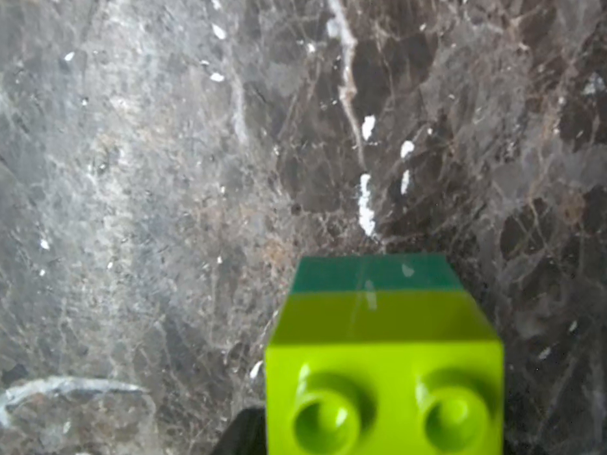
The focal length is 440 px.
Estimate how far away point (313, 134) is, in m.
0.130
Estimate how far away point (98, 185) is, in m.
0.130
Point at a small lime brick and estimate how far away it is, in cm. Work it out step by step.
Position in the image: (385, 355)
Endpoints: (266, 404), (502, 404)
Span in pixels = 502 - 266 = 236 px
Real span ≈ 3.2 cm
Distance = focal length × real span / span in pixels = 440 × 3.2 / 236 = 6.0 cm
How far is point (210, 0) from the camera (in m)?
0.124
